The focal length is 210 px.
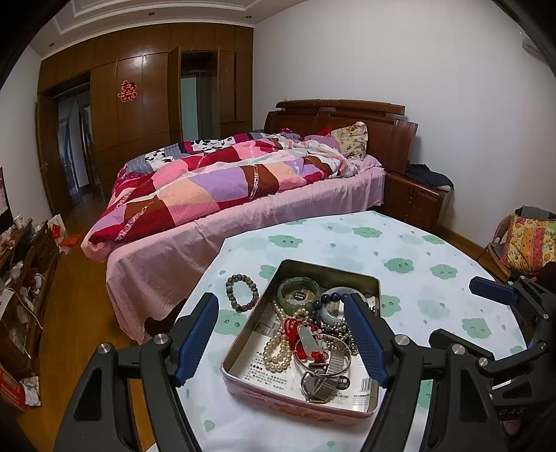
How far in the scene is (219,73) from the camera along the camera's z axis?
245.6cm

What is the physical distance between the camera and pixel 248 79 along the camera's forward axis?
286.6 cm

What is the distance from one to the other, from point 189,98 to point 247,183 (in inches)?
135.96

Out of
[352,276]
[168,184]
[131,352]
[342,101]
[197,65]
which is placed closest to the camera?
[131,352]

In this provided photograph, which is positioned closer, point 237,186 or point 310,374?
point 310,374

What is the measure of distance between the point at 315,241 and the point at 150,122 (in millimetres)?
3156

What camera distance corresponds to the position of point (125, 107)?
192.7 centimetres

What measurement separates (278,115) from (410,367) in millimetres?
3040

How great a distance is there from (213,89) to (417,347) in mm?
3683

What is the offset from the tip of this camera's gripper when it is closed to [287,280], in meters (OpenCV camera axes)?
(0.012, 0.026, 0.188)

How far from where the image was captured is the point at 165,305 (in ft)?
2.587

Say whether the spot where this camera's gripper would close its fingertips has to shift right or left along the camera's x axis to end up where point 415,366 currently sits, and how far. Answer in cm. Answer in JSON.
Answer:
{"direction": "right", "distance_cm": 4.9}

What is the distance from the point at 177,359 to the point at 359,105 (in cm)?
227.3

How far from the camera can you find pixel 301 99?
238.1 centimetres

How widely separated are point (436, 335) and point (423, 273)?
0.972 feet

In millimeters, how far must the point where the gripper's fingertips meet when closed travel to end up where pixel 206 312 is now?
49

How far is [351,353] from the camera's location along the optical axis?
8.79 inches

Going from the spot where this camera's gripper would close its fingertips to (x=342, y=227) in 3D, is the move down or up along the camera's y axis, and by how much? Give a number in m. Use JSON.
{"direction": "up", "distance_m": 0.063}

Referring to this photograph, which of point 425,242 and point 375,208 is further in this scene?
point 375,208

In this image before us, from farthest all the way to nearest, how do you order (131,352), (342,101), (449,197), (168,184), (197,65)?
(197,65) → (342,101) → (449,197) → (168,184) → (131,352)

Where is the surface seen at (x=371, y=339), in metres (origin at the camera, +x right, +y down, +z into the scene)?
(0.039, 0.042, 0.077)

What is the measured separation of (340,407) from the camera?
166mm

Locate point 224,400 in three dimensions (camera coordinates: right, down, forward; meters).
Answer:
(-0.057, 0.165, 0.169)

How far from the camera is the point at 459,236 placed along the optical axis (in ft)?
4.771

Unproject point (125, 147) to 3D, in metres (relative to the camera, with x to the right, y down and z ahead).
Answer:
(-2.170, -1.297, 2.203)

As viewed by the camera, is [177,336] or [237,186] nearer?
[177,336]

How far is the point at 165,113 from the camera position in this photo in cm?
238.2
